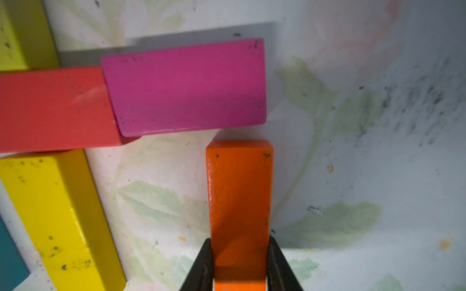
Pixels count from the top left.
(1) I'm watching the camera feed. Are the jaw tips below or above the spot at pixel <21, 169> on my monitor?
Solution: The jaw tips appear below the spot at pixel <21, 169> in the image.
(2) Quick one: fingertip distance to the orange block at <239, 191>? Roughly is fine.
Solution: The fingertips are 4 centimetres from the orange block at <239, 191>.
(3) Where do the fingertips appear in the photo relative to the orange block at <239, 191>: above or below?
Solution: In the photo, the fingertips are below the orange block at <239, 191>.
